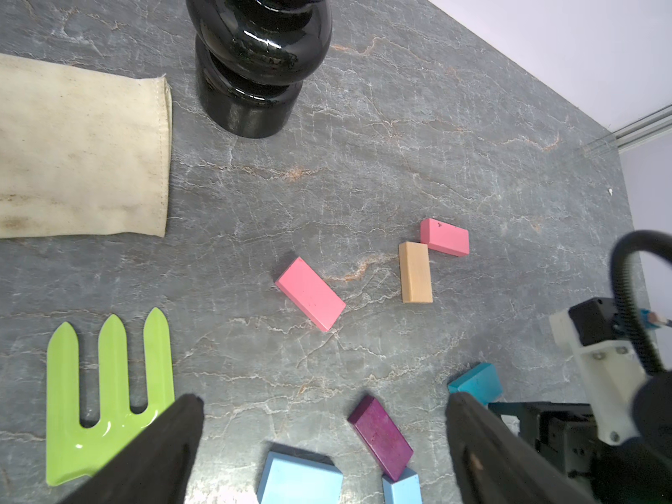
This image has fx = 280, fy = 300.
**How far is the spot at (169, 250) from where the picture was taken?**
21.4cm.

**I need to know: is the spot at (7, 225) over 8cm from the camera? Write 1 for yes and 0 for no.**
1

**The spot at (169, 250) from the spot at (503, 101), distance?**
54.2cm.

**Which is the more distant of the spot at (598, 167) and the spot at (79, 374)?**
The spot at (598, 167).

**Need to know the nearer one: the spot at (503, 101) or the spot at (400, 172).**
The spot at (400, 172).

**What's the depth of the spot at (434, 482) in this frame?**
27.6cm.

**Please estimate how far the spot at (7, 225) lies from the spot at (79, 374).**
10.1cm.

